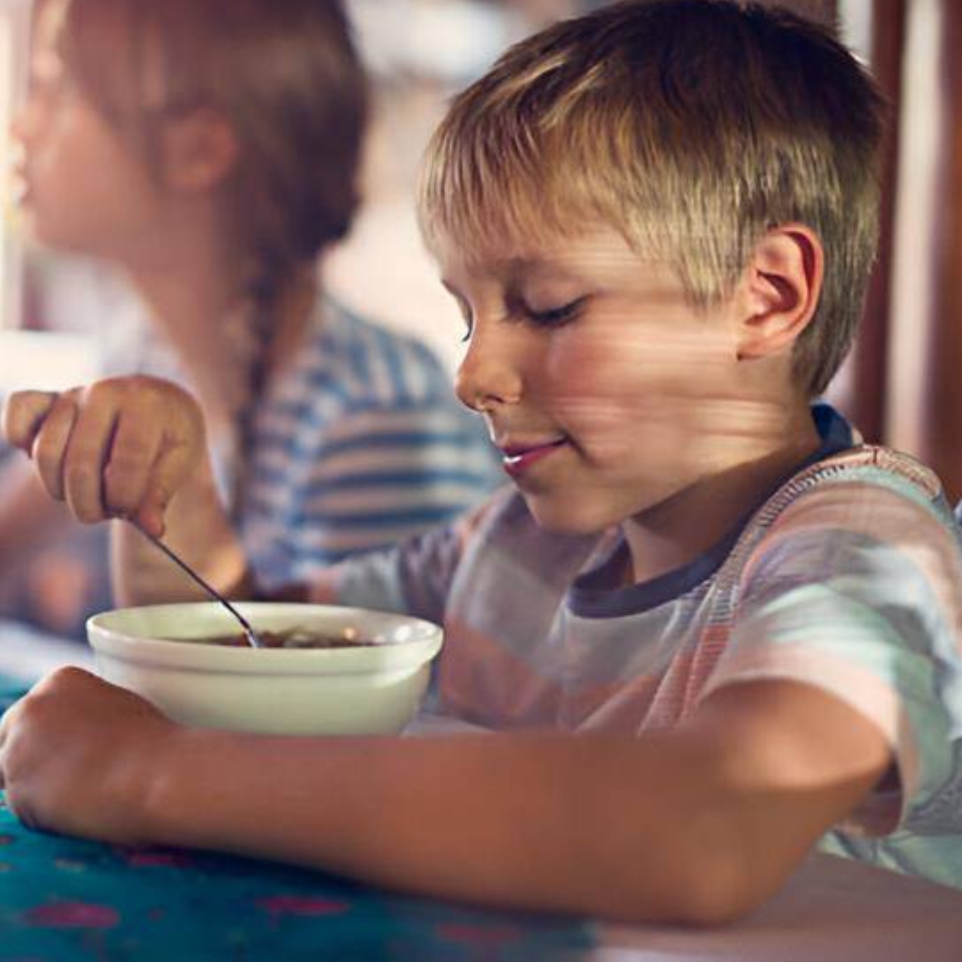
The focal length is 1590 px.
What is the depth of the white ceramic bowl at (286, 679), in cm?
58.8
